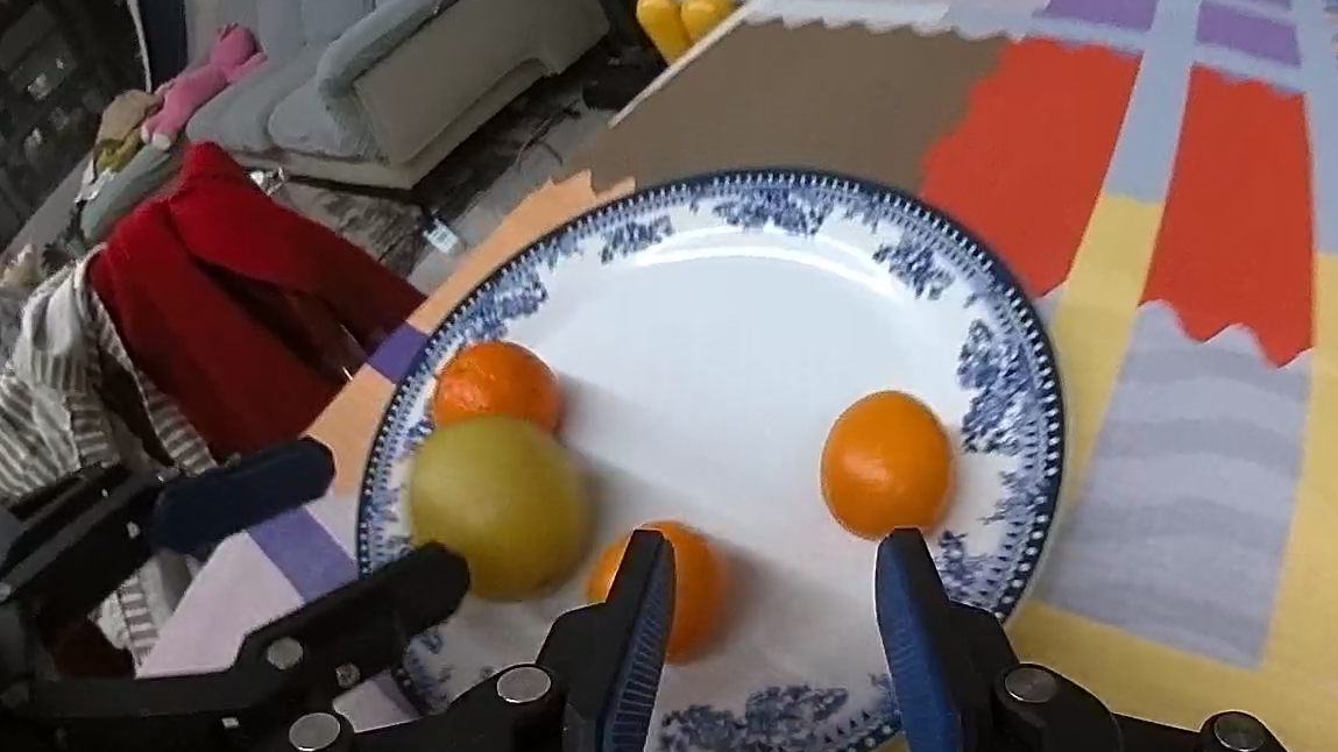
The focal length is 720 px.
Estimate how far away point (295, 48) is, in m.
2.419
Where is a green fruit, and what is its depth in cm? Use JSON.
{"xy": [495, 488], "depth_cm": 16.5}
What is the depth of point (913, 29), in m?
0.359
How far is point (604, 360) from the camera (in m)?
0.238
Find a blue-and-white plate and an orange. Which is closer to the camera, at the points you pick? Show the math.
Blue-and-white plate: at (708, 319), depth ~ 23.9 cm
Orange: at (890, 451), depth ~ 16.3 cm
Comparison: 16.3 < 23.9
Closer: orange
